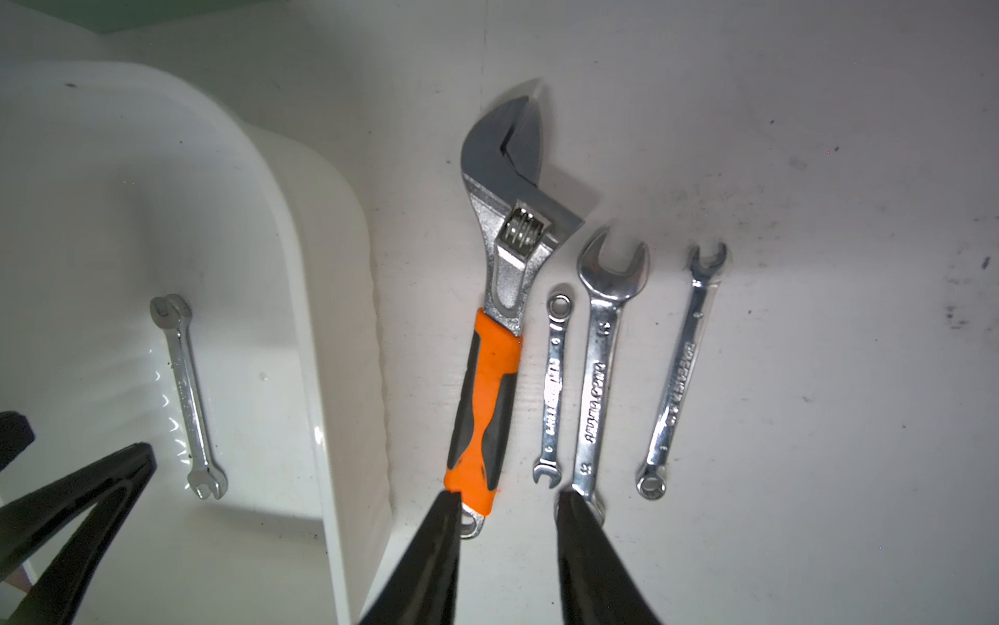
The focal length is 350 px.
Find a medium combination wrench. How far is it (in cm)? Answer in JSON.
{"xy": [705, 274], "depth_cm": 14.8}
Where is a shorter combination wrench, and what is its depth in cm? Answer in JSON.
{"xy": [168, 309], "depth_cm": 18.5}
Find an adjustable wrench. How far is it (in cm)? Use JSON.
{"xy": [525, 222], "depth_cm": 14.2}
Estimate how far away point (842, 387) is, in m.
0.153
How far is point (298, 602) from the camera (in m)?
0.199
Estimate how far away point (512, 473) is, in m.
0.187
